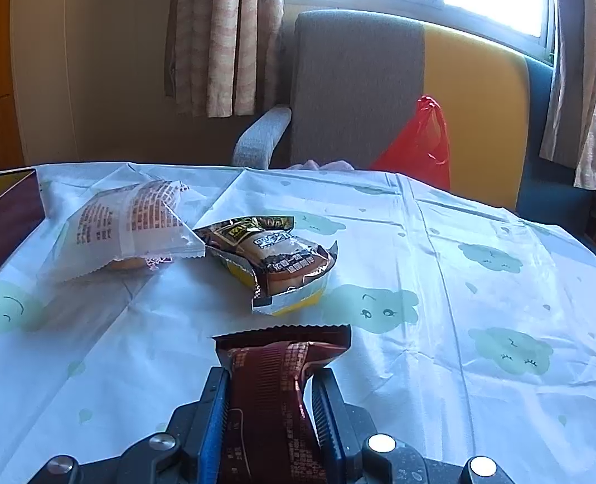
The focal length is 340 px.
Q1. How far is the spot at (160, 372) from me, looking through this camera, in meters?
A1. 0.149 m

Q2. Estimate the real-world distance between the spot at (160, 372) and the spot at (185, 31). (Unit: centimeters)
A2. 109.0 cm

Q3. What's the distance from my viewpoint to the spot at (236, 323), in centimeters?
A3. 18.5 cm

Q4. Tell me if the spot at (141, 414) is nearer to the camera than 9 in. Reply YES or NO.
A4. YES

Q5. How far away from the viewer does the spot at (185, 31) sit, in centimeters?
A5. 89.8 cm

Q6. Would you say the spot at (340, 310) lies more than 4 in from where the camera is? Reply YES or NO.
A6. YES

